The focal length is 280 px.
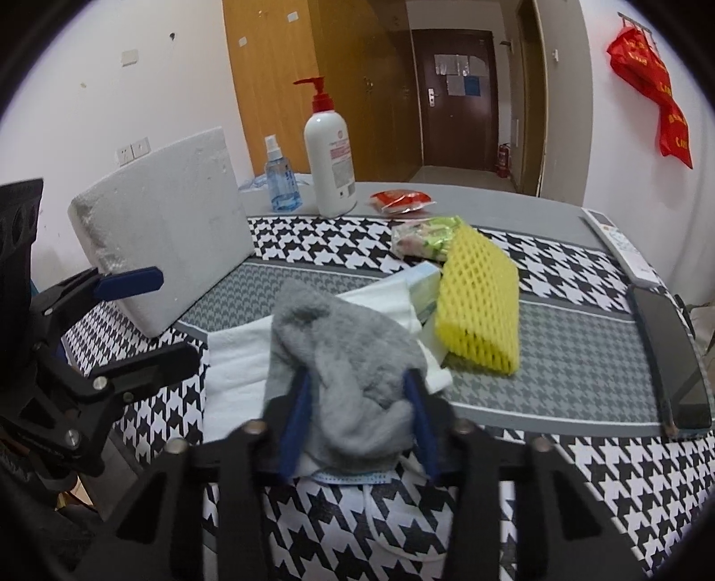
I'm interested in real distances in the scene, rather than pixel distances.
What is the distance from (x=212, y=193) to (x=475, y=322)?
268 mm

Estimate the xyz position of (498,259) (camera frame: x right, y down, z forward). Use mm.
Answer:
(109, -35, 192)

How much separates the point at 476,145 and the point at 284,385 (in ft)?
12.690

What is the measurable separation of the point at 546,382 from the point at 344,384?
0.132 meters

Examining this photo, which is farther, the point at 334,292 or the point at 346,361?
the point at 334,292

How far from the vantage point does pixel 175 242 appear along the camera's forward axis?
0.215 metres

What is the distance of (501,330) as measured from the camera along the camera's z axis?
148 mm

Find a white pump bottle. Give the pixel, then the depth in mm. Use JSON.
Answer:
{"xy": [328, 157], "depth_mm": 307}

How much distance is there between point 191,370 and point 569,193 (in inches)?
62.36

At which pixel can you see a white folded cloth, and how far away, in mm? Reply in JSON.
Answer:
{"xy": [237, 358], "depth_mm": 126}

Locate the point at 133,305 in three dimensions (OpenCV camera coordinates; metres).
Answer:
(-0.204, 0.001, 0.188)

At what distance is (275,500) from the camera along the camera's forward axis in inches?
4.36

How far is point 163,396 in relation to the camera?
16.6 cm

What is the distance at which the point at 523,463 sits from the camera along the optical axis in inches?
2.42

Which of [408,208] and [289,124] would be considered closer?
[408,208]

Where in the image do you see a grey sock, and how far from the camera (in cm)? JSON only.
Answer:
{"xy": [345, 354], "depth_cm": 11.5}

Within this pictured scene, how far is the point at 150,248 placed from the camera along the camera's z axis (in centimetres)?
19.3

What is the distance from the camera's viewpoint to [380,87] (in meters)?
1.698

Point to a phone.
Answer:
[670, 354]

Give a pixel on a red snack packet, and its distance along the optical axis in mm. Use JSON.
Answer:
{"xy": [401, 200], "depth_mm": 325}

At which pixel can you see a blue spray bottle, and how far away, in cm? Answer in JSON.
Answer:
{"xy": [278, 178], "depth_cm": 38.6}

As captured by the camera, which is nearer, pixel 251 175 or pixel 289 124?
pixel 289 124

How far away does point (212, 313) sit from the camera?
0.238 m
